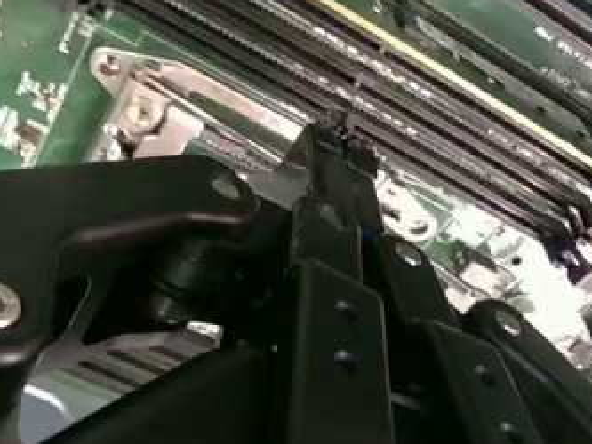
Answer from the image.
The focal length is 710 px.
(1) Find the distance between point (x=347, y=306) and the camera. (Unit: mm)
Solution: About 95 millimeters
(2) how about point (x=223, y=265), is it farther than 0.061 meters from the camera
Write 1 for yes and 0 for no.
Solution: 1
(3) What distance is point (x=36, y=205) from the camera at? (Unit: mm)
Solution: About 86 millimeters
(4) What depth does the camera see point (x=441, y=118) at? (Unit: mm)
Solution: About 175 millimeters
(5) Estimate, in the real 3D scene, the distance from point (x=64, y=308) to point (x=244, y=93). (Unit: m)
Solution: About 0.096 meters
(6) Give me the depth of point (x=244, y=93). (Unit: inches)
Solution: About 6.9 inches
